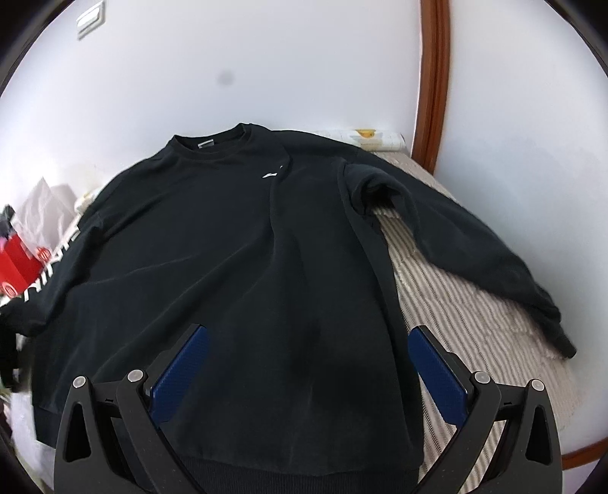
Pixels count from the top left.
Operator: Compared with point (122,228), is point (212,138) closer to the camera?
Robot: Nope
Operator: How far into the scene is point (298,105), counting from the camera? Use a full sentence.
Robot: Point (298,105) appears at a camera distance of 17.7 inches.
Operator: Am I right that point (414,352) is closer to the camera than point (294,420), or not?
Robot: Yep
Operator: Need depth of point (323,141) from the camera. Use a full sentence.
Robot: The camera sees point (323,141) at a depth of 17.6 inches.
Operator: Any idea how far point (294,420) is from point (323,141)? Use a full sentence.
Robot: The Euclidean distance from point (294,420) to point (323,141) measures 18.8 inches.
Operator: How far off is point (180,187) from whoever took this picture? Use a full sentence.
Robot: Seen from the camera, point (180,187) lies at a depth of 15.5 inches.
